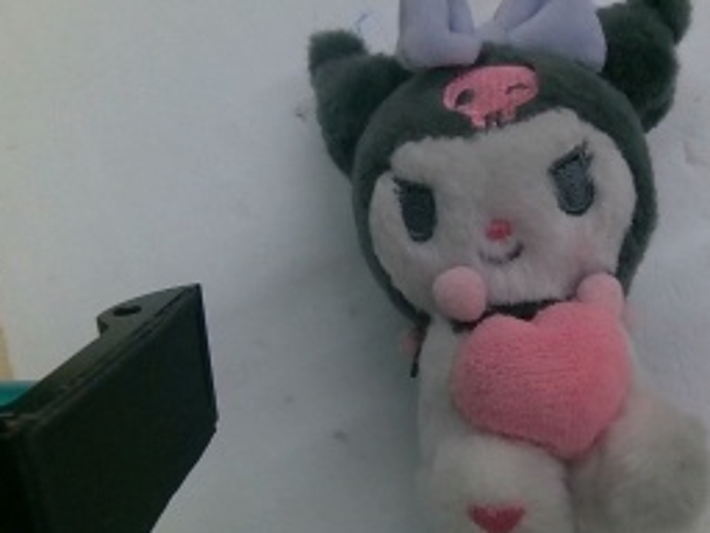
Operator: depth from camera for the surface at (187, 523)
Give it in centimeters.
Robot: 15.2 centimeters.
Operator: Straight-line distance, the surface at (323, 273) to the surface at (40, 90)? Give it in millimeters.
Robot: 108 millimeters.
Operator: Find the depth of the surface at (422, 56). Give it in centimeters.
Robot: 11.7 centimeters.
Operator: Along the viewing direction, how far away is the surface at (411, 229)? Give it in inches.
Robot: 4.4 inches.
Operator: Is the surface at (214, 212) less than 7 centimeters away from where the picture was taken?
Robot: Nope.
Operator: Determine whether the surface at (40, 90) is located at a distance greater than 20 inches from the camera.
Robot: Nope.
